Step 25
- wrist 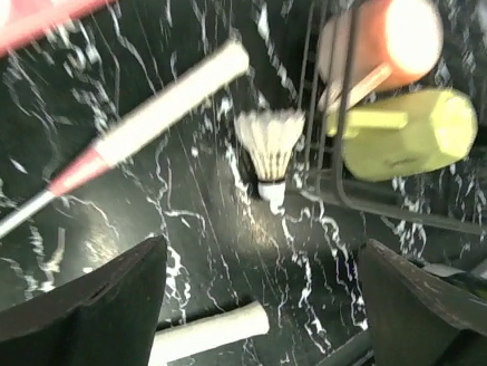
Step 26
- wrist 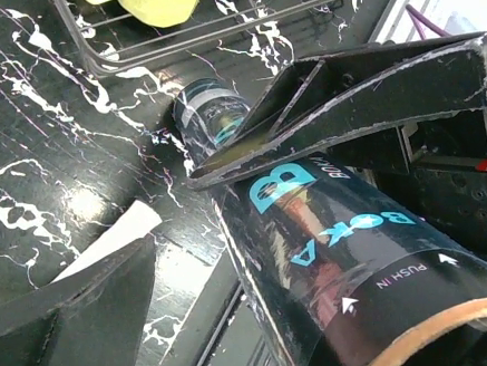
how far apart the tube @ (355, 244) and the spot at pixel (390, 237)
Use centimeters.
1 cm

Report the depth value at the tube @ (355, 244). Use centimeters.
11 cm

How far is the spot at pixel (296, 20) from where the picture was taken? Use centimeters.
53 cm

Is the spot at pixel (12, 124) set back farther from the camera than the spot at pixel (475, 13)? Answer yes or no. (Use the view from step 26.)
no

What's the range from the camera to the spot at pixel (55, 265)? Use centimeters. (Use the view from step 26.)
39 cm

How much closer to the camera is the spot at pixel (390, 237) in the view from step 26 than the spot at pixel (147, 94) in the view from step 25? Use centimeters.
28 cm

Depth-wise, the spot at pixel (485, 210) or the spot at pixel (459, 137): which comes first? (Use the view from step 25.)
the spot at pixel (459, 137)

